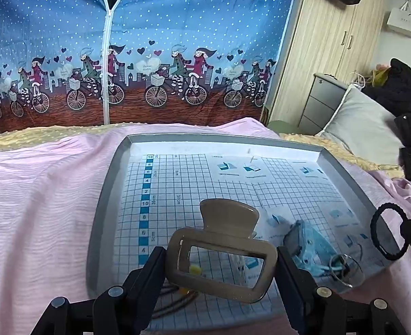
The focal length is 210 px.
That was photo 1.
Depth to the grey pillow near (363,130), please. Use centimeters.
Around 56.7 cm
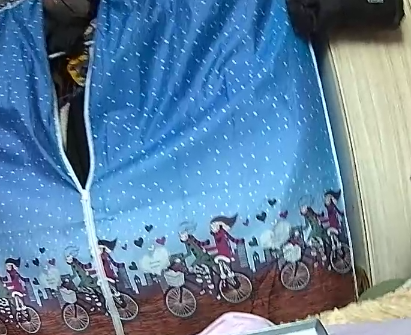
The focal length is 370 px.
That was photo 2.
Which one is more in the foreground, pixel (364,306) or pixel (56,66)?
Pixel (364,306)
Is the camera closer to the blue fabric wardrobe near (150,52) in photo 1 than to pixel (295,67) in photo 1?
Yes
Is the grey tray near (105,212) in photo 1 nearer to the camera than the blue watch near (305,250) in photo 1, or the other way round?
The blue watch
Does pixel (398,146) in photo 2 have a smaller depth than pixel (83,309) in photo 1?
No
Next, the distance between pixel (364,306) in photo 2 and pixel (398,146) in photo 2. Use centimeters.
Around 70.2 cm
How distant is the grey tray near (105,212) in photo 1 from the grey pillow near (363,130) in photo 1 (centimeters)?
Around 77.2 cm
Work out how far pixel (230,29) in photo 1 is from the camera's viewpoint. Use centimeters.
Around 72.8 cm
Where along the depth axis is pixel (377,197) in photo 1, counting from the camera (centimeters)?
Around 29.4 cm
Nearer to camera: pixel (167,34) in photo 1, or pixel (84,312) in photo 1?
Pixel (84,312) in photo 1
